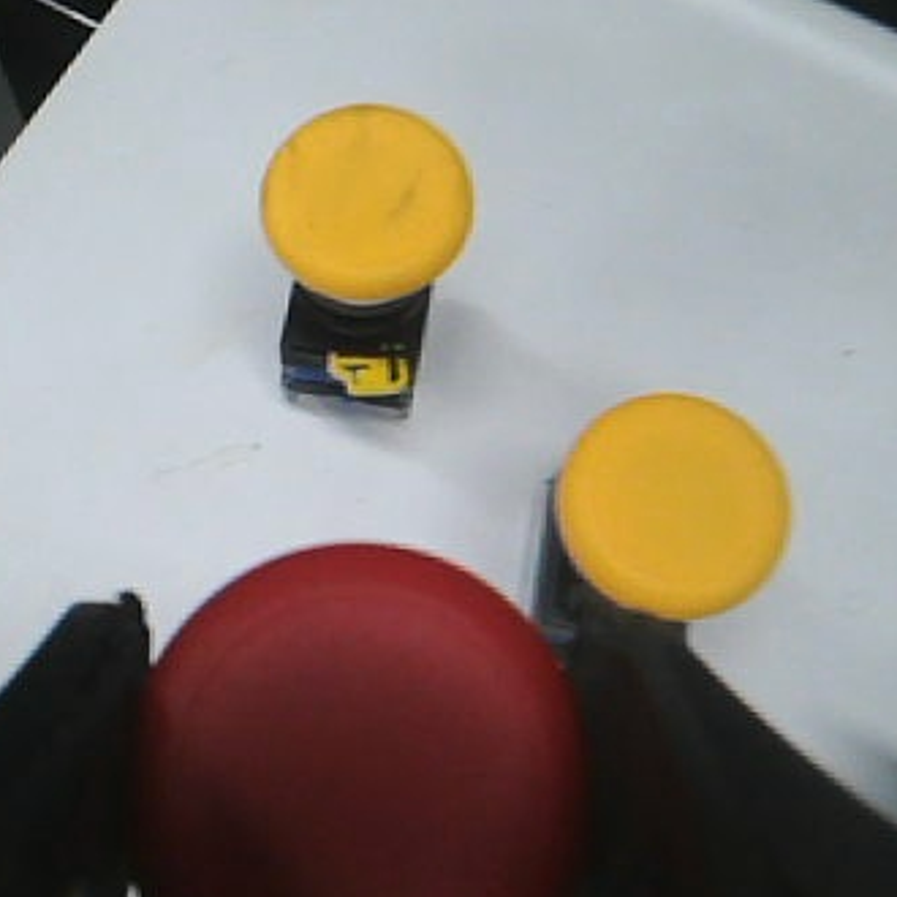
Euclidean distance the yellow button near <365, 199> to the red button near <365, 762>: 14.2cm
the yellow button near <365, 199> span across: 3.7cm
